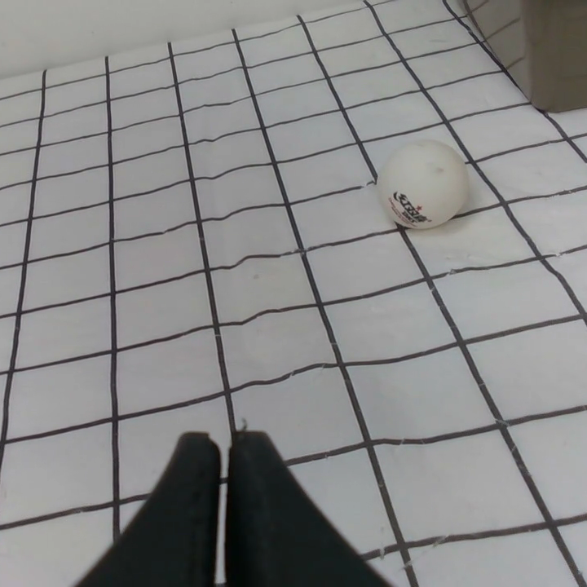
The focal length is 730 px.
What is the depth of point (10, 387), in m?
0.32
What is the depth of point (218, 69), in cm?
49.7
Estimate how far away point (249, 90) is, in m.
0.47
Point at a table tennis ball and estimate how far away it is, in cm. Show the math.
Position in the image: (422, 180)
Endpoints: (404, 146), (442, 222)
Size in the image = sqrt((442 - 404)^2 + (222 - 146)^2) = 85 px
True size ≈ 3.8 cm
Depth = focal length * true size / size in the image = 730 * 3.8 / 85 = 32.6 cm
